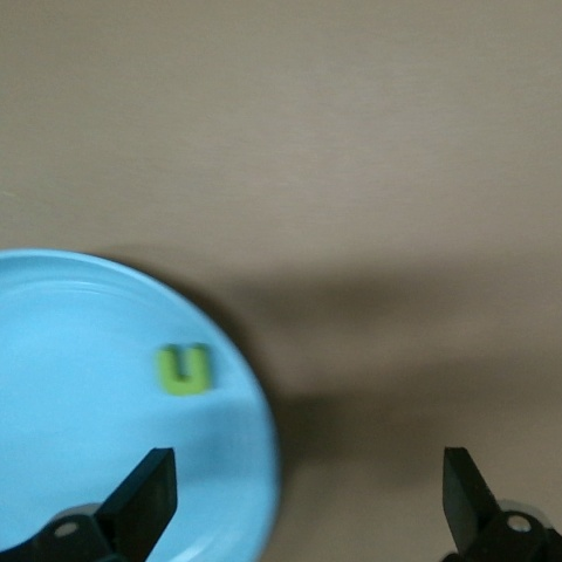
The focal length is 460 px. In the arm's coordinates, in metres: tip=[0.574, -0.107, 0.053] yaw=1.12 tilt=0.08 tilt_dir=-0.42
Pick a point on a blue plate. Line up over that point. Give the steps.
Blue plate: at (67, 404)
Where the gripper would land: (318, 391)
Offset right in the image ≈ -0.123 m
Offset up in the image ≈ -0.003 m
Image right, in the arm's axes = (cos(yaw), sin(yaw)) = (cos(1.12), sin(1.12)) = (0.436, 0.900)
Image up, in the arm's axes = (-sin(yaw), cos(yaw)) = (-0.900, 0.436)
Move = offset right * image right + offset up * image up = -0.123 * (0.436, 0.900) + (-0.003) * (-0.900, 0.436) = (-0.051, -0.112) m
Target = tip + move = (0.574, -0.107) + (-0.051, -0.112) = (0.523, -0.219) m
Length of the move = sqrt((-0.051)^2 + (-0.112)^2) = 0.123 m
Already lined up (within 0.02 m)? 0.123 >= 0.02, so no
